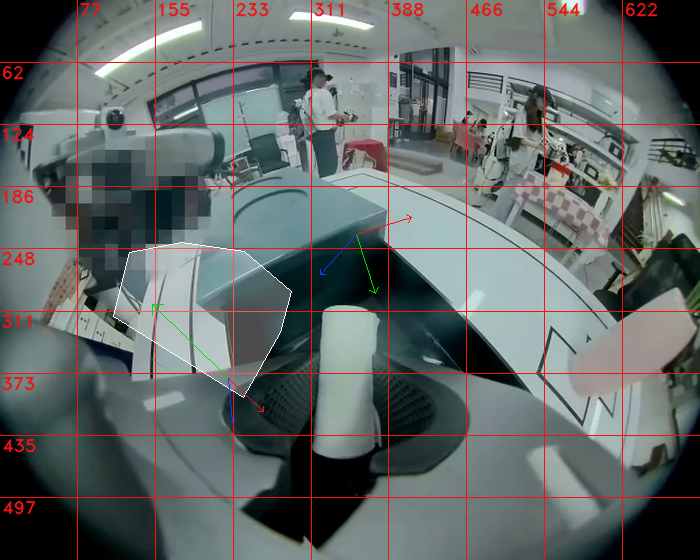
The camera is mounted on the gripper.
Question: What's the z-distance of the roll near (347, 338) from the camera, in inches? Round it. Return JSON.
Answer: {"value_in": 4}

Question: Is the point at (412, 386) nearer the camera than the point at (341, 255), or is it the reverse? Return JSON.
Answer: {"value": "point at (412, 386)"}

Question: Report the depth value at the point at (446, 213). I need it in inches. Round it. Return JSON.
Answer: {"value_in": 10}

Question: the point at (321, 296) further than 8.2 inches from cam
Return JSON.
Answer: {"value": false}

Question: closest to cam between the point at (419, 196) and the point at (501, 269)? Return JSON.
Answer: {"value": "point at (501, 269)"}

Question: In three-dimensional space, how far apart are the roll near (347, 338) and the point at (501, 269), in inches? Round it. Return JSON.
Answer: {"value_in": 8}

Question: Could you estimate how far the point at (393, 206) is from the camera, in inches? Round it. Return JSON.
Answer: {"value_in": 11}

